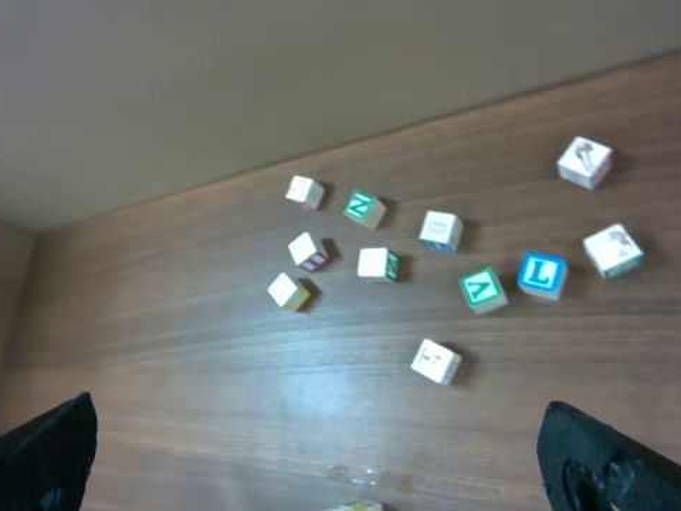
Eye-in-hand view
Prompt: From the jaws, how far left or right is the tree cube at pixel (585, 162)? Use centimetres. Answer in a sentence.
Response: The sideways correction needed to align the end effector with the tree cube at pixel (585, 162) is 23.0 cm to the right.

Prompt: what is distance of the tree cube at pixel (585, 162) to the camera
Use centimetres. Answer in a sentence.
Response: The range from the camera to the tree cube at pixel (585, 162) is 39.7 cm.

Prompt: Is the green-marked cube at pixel (481, 286) beyond where the jaws end up after a 20 cm advance along their pointing direction? Write 1 for yes and 0 for no.
Response: 1

Prompt: how much to nudge the hand left or right for the green-marked cube at pixel (481, 286)
Use centimetres. Answer in a sentence.
Response: Measured sideways from the fingers, the position of the green-marked cube at pixel (481, 286) is 14.5 cm to the right.

